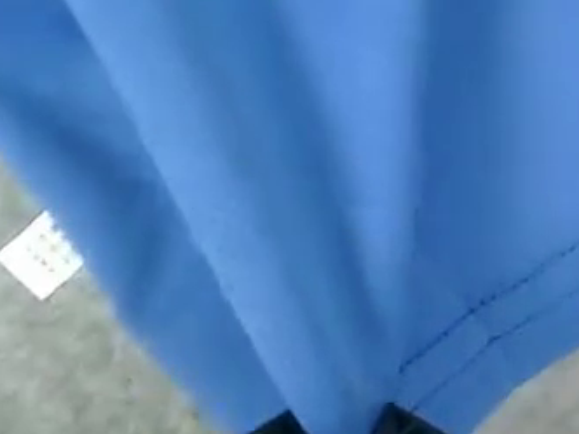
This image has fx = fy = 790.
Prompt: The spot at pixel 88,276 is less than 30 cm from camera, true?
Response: Yes

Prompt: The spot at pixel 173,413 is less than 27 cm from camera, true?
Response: Yes

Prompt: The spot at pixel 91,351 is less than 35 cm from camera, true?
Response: Yes

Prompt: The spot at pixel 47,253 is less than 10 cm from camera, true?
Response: No

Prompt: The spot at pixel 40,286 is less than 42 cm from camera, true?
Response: Yes

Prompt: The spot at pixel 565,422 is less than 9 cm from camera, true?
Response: No

